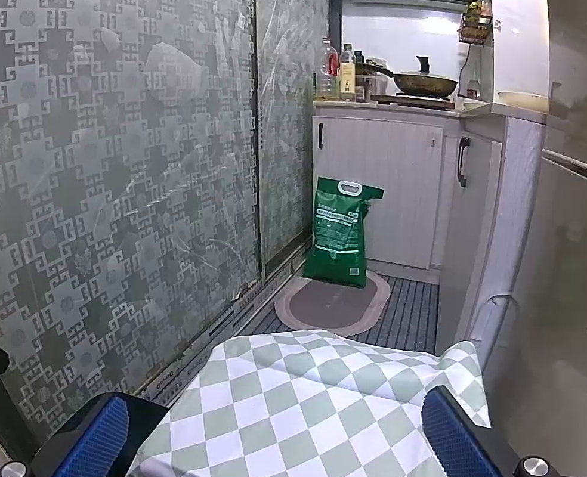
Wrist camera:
(1) Distance, the green-and-white checked cloth at pixel 305,457 to pixel 23,396 in inches? Format: JSON
Solution: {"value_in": 19.0}
(2) am i right that pixel 422,262 is further from camera than pixel 250,271
Format: JSON
Solution: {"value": true}
(3) Which would the camera see as farther away: the green-and-white checked cloth at pixel 305,457 or pixel 114,109? Format: JSON
Solution: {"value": "pixel 114,109"}
(4) How far into the scene is pixel 243,291, counting from the camera in inches? Format: JSON
Solution: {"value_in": 45.3}
(5) Is pixel 23,396 nearer the camera than pixel 544,449 is? Format: JSON
Solution: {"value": false}
(6) What's the depth of pixel 300,231 in this frame in inches? Format: JSON
Solution: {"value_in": 66.0}
(7) How far is pixel 243,291 to pixel 422,262 in inches? Format: JSON
Solution: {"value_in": 31.6}
